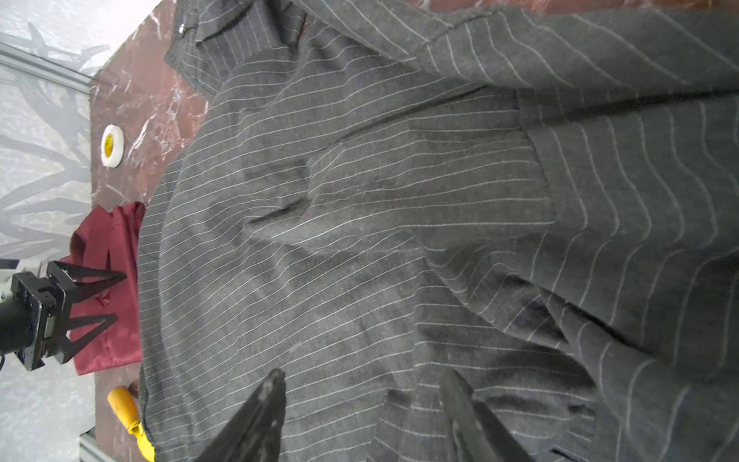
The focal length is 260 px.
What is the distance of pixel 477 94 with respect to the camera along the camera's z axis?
17.4 cm

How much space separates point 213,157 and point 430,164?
0.215 metres

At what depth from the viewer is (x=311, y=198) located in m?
0.227

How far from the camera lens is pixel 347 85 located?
0.231 meters

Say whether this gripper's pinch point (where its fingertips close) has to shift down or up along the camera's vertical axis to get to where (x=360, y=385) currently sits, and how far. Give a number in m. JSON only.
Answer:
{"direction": "down", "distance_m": 0.069}

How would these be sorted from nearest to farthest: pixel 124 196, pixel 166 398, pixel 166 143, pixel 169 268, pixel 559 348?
pixel 559 348 → pixel 169 268 → pixel 166 398 → pixel 166 143 → pixel 124 196

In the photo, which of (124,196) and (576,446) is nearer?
(576,446)

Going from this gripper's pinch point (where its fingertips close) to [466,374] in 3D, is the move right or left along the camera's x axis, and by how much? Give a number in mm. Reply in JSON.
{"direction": "right", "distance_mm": 66}

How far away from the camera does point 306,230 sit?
194 mm

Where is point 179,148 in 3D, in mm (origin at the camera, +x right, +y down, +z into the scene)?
(-264, -115, 379)

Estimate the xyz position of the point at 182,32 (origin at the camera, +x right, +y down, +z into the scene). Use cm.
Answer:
(-25.0, -26.4, 36.5)

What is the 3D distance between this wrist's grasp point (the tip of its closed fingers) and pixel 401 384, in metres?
0.128

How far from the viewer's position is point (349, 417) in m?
0.220

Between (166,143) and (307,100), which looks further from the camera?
(166,143)

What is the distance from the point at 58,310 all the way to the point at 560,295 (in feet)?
1.677

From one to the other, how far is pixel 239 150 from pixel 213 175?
0.124 ft

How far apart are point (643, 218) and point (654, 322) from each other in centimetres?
4.4

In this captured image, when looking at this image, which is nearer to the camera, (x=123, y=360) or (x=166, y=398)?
(x=166, y=398)

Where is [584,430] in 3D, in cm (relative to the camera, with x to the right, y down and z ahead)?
(13.1, 10.8, 15.1)

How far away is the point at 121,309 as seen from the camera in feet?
1.348

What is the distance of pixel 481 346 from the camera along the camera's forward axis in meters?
0.161

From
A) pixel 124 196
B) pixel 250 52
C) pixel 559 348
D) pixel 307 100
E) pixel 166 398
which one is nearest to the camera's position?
pixel 559 348

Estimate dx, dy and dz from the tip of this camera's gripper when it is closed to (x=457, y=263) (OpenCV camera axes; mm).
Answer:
(53, -35, 45)

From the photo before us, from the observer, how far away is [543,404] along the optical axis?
13.8cm

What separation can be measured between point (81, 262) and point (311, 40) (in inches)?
21.75

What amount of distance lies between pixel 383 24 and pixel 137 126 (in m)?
0.485

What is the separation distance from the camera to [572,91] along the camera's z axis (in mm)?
150
